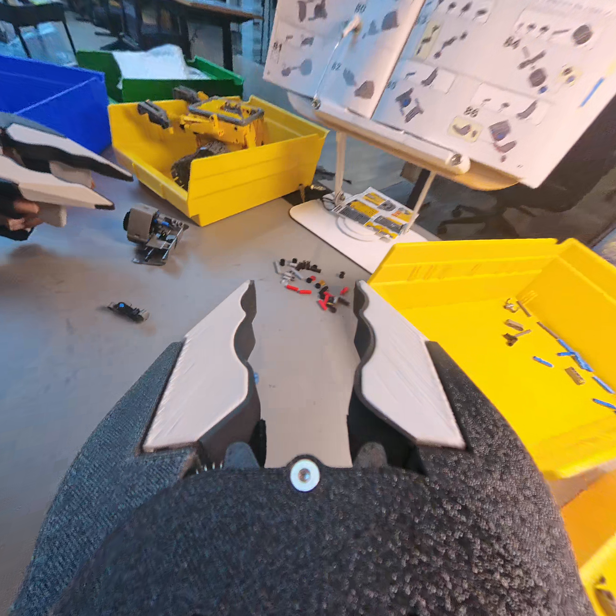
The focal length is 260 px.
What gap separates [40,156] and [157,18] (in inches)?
138.72

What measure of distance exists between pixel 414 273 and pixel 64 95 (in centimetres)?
56.8

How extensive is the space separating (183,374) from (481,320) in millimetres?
398

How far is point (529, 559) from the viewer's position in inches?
1.74

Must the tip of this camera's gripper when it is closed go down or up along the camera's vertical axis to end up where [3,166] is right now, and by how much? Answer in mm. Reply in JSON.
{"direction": "up", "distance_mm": 107}

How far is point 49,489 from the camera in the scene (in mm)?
184

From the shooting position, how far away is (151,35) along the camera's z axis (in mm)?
2441

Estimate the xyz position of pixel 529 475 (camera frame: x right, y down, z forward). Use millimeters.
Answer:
(47, 36, 55)

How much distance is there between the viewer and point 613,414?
0.971 ft

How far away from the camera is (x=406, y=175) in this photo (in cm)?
238.9

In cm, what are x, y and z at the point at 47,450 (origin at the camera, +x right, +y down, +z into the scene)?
(-19.9, 10.9, 19.7)

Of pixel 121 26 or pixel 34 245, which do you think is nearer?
pixel 34 245

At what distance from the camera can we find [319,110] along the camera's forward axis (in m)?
0.333

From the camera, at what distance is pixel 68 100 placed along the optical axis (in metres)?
0.397

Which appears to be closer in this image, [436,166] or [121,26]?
[436,166]

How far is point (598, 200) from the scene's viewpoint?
2.561 meters

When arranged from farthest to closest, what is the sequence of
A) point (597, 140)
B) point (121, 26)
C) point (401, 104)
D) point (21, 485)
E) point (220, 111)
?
point (121, 26)
point (597, 140)
point (220, 111)
point (401, 104)
point (21, 485)

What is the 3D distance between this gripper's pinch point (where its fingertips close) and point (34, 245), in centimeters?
38.9

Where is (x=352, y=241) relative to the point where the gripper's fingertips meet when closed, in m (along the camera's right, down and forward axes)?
(0.074, -0.098, 0.283)

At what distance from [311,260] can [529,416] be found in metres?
0.322

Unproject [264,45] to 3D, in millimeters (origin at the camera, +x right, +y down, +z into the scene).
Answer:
(-800, -4794, 4724)

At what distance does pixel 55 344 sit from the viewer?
25.0 centimetres

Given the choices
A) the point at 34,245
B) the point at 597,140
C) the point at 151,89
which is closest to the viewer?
the point at 34,245

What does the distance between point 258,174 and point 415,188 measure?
1897mm

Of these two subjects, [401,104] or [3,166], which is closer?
[3,166]

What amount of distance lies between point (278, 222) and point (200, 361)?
1.296ft

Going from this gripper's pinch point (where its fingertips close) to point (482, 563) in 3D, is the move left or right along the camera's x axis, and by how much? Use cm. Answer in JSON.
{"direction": "right", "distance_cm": 2.8}
